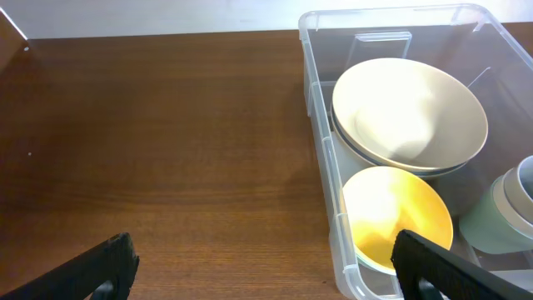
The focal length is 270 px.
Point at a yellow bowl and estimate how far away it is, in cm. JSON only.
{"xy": [393, 202], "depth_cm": 34.5}
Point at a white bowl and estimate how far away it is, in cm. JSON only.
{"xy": [410, 117], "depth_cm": 42.8}
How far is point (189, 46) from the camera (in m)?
0.586
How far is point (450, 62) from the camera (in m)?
0.462
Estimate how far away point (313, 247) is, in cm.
34.8
